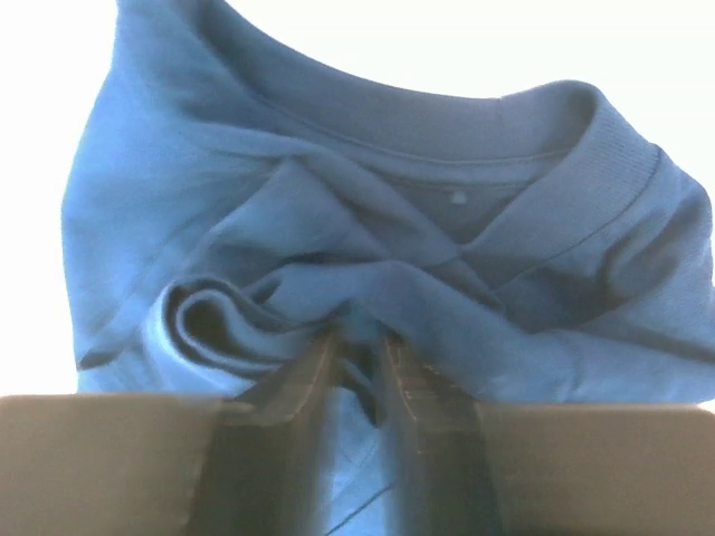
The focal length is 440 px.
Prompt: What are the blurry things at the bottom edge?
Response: The gripper's fingers

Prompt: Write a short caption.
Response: Gripper over a crumpled blue garment

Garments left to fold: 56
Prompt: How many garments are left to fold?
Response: 56 garments

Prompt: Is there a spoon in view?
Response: No, there is no spoon in view.

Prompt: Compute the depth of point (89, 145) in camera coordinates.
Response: 12.9 centimetres

